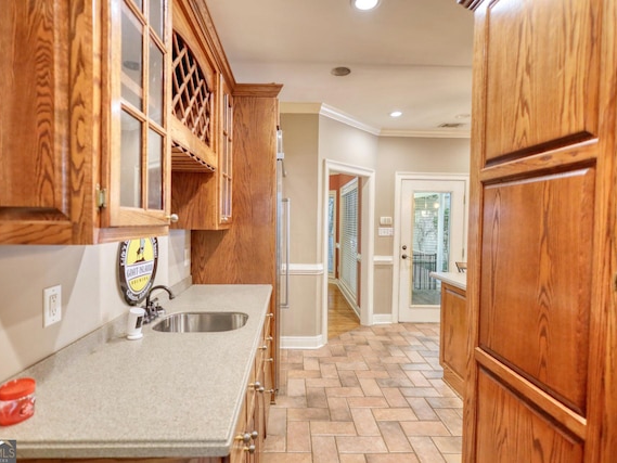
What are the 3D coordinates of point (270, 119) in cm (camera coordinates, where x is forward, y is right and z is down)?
(260, -30, -87)

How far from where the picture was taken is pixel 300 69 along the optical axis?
287cm

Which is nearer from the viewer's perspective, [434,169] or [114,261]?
[114,261]

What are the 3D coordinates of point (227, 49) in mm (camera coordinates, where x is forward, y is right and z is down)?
(2527, -622, -1386)

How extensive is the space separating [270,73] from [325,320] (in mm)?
2714

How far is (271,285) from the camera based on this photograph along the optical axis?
2.63 metres

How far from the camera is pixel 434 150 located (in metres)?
4.87

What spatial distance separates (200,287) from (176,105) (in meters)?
1.44

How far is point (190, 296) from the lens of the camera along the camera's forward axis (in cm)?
225

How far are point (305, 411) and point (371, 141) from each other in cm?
347

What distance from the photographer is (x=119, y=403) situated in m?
0.93

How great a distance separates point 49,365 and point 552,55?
1764 millimetres

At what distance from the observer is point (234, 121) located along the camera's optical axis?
8.51ft

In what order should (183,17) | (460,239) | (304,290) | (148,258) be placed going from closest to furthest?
(183,17)
(148,258)
(304,290)
(460,239)

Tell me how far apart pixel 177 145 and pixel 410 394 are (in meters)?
2.67

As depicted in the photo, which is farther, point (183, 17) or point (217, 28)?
point (217, 28)

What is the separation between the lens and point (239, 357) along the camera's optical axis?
4.18 ft

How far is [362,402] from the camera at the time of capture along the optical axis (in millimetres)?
2710

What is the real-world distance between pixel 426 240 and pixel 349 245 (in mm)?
1813

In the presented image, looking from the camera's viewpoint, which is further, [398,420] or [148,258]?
[398,420]

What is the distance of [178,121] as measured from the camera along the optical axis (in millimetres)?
1422

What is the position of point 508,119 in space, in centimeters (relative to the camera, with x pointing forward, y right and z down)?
(112, 65, -36)

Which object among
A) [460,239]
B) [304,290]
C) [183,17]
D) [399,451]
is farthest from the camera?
[460,239]
